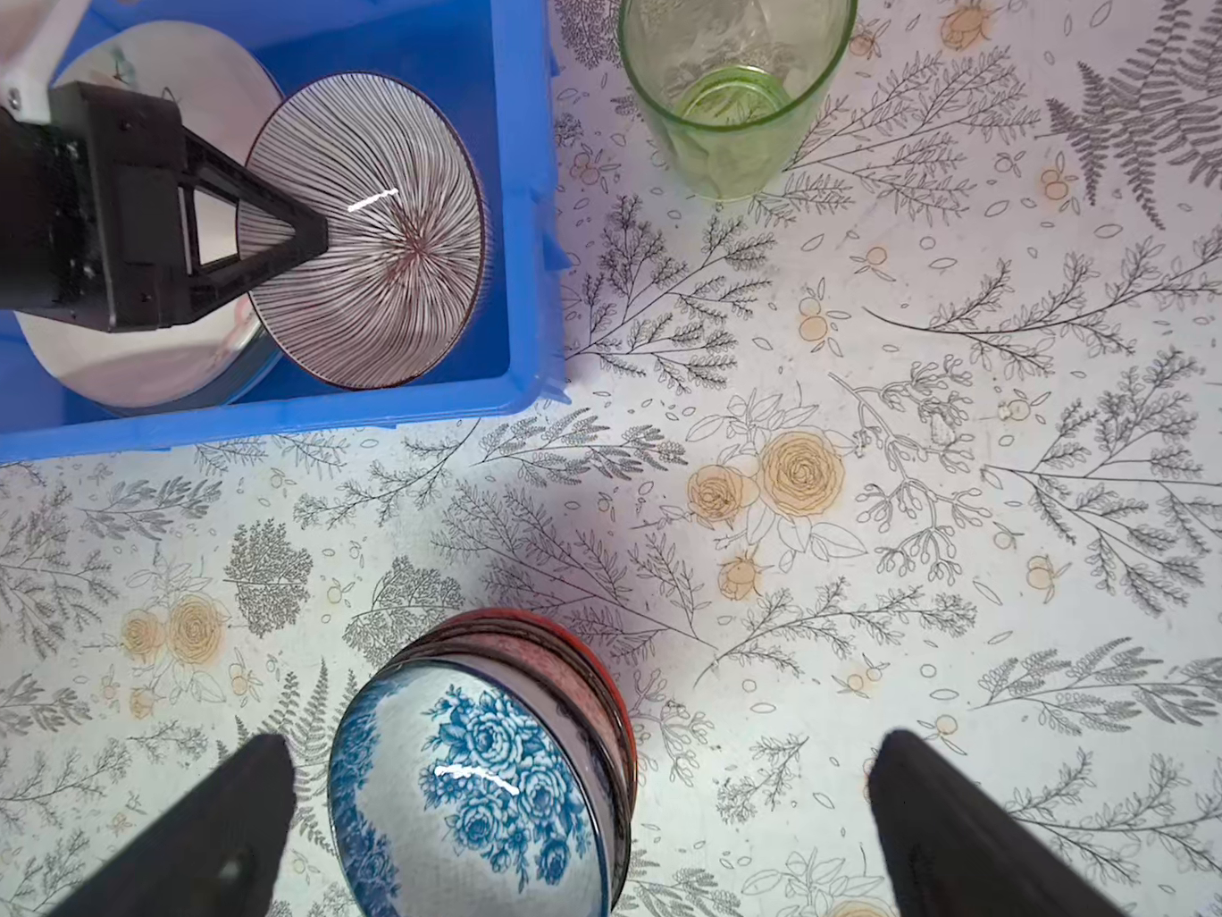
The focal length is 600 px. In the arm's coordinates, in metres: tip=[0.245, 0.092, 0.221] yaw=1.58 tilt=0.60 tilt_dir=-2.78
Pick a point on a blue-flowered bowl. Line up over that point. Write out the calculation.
Blue-flowered bowl: pixel (477, 833)
Where the gripper would land: (676, 578)
Gap right in the picture ≈ -0.081 m
Gap up in the picture ≈ -0.094 m
Picture right, in the arm's axes = (cos(yaw), sin(yaw)) = (cos(1.58), sin(1.58)) = (-0.009, 1.000)
Picture up, in the arm's axes = (-sin(yaw), cos(yaw)) = (-1.000, -0.009)
Move = gap right × picture right + gap up × picture up = -0.081 × (-0.009, 1.000) + (-0.094) × (-1.000, -0.009) = (0.095, -0.080) m
New position = tip + move = (0.245, 0.092) + (0.095, -0.080) = (0.340, 0.012) m
Distance to move = √(0.095² + (-0.080)²) = 0.124 m
Lined up before the move (within 0.02 m)? 0.124 ≥ 0.02, so no
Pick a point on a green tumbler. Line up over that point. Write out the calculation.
Green tumbler: pixel (738, 54)
Where the gripper would land: (676, 578)
Gap right in the picture ≈ 0.037 m
Gap up in the picture ≈ 0.242 m
Picture right, in the arm's axes = (cos(yaw), sin(yaw)) = (cos(1.58), sin(1.58)) = (-0.009, 1.000)
Picture up, in the arm's axes = (-sin(yaw), cos(yaw)) = (-1.000, -0.009)
Move = gap right × picture right + gap up × picture up = 0.037 × (-0.009, 1.000) + 0.242 × (-1.000, -0.009) = (-0.242, 0.035) m
New position = tip + move = (0.245, 0.092) + (-0.242, 0.035) = (0.003, 0.127) m
Distance to move = √((-0.242)² + 0.035²) = 0.245 m
Lined up before the move (within 0.02 m)? 0.245 ≥ 0.02, so no
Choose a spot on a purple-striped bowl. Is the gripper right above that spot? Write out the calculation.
Purple-striped bowl: pixel (374, 239)
Where the gripper would land: (676, 578)
Gap right in the picture ≈ -0.129 m
Gap up in the picture ≈ 0.149 m
Picture right, in the arm's axes = (cos(yaw), sin(yaw)) = (cos(1.58), sin(1.58)) = (-0.009, 1.000)
Picture up, in the arm's axes = (-sin(yaw), cos(yaw)) = (-1.000, -0.009)
Move = gap right × picture right + gap up × picture up = -0.129 × (-0.009, 1.000) + 0.149 × (-1.000, -0.009) = (-0.148, -0.130) m
New position = tip + move = (0.245, 0.092) + (-0.148, -0.130) = (0.097, -0.038) m
Distance to move = √((-0.148)² + (-0.130)²) = 0.197 m
Lined up (within 0.02 m)? 0.197 ≥ 0.02, so no
